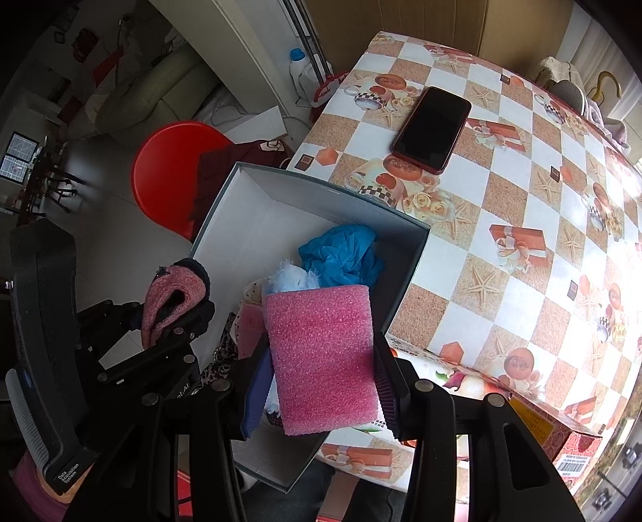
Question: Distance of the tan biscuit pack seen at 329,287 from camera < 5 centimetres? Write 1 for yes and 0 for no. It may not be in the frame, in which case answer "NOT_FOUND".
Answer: NOT_FOUND

Question: Find out if the spot at pixel 221,418 is farther than 4 centimetres from the camera
Write 1 for yes and 0 for no.
Answer: 1

Question: Report the depth value at the checkered table seen at 522,201. Tell me briefly. It may not be in the frame, in which case answer "NOT_FOUND".
Answer: 24.4 centimetres, roughly.

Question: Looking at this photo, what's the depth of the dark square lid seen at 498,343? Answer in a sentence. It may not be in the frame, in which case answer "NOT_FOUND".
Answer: NOT_FOUND

Question: Point to a pink foam block, then give the depth in centimetres. It may not be in the frame, in which case answer "NOT_FOUND".
Answer: 321,357, 10.5 centimetres

